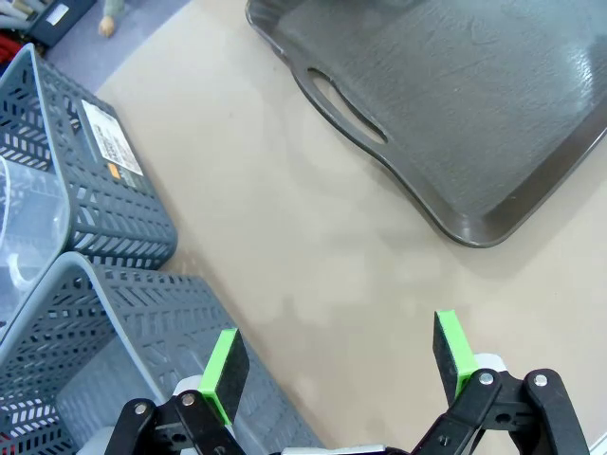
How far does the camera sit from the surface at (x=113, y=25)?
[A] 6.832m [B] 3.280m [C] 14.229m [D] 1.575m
D
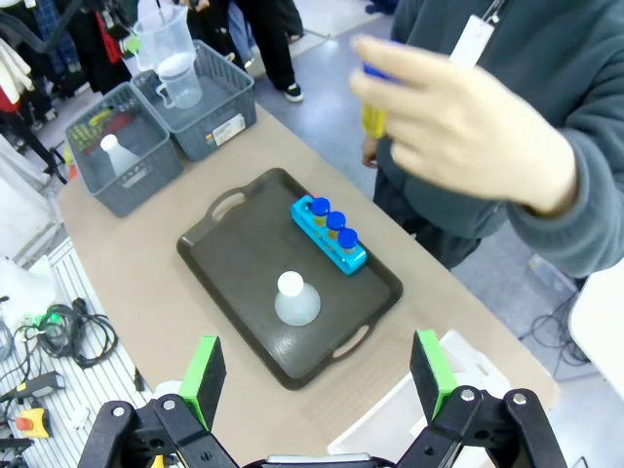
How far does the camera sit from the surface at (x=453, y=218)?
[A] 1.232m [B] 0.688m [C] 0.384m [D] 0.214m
B
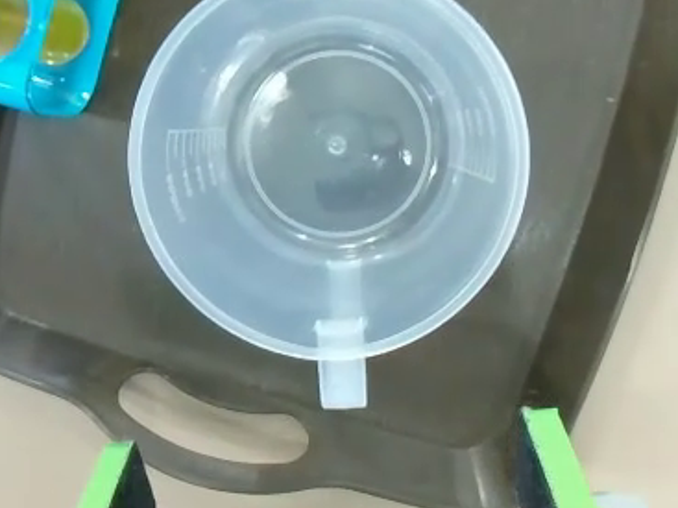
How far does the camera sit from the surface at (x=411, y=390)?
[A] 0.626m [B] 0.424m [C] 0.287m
C
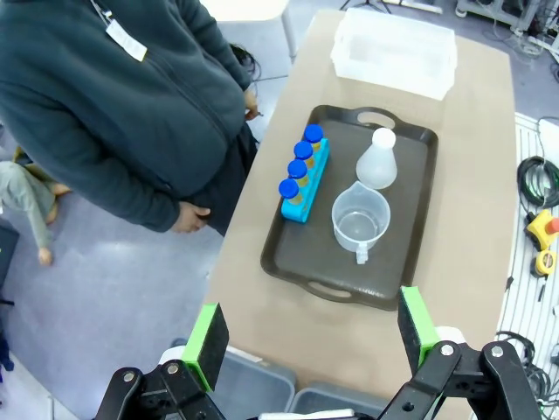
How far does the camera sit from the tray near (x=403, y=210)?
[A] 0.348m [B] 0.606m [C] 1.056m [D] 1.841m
B
